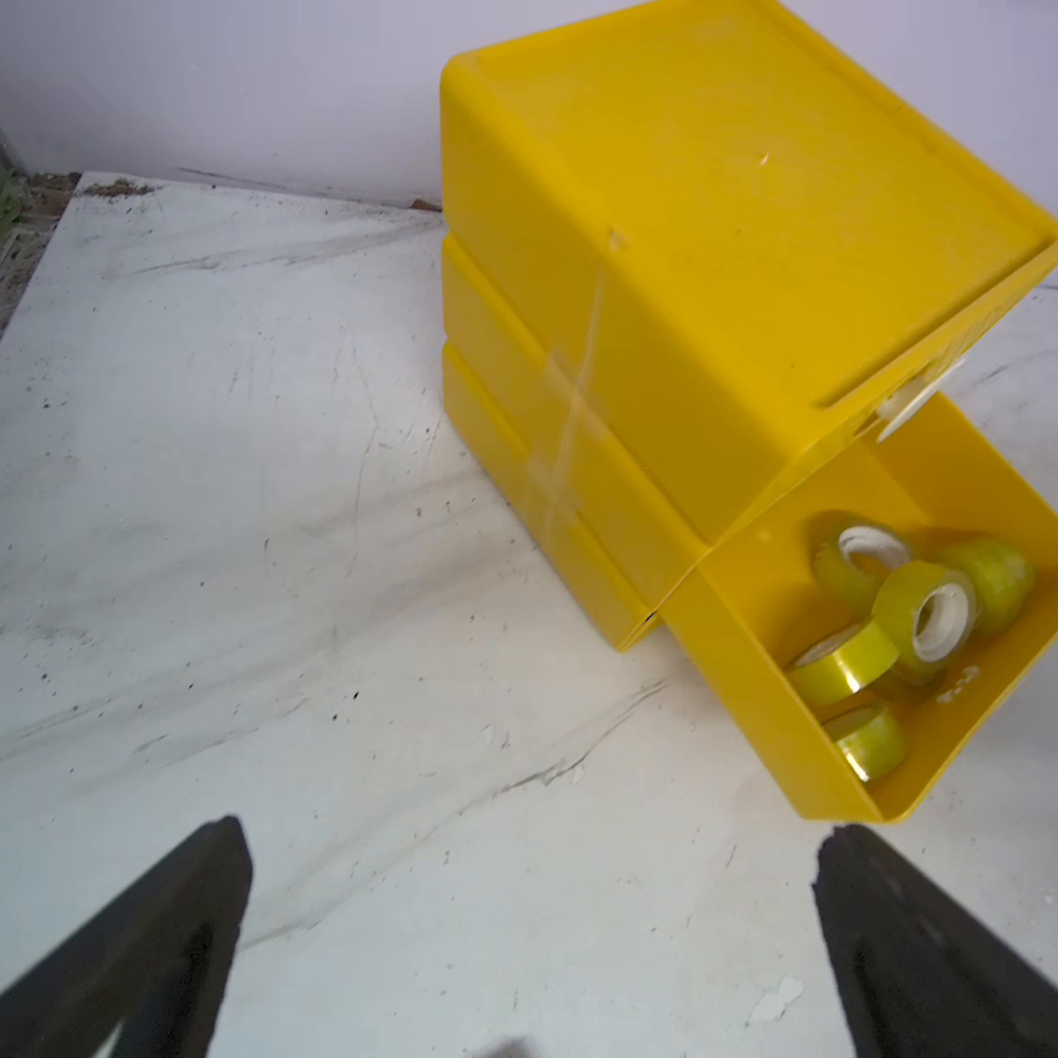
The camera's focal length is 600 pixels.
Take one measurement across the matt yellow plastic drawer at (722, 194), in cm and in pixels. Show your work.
Physical span ≈ 19.2 cm
Edge pixels: (540, 346), (867, 74)
Span in the image = √((867 − 540)² + (346 − 74)²) = 425 px
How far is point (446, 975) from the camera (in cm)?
29.3
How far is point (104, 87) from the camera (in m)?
0.46
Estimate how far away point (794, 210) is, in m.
0.23
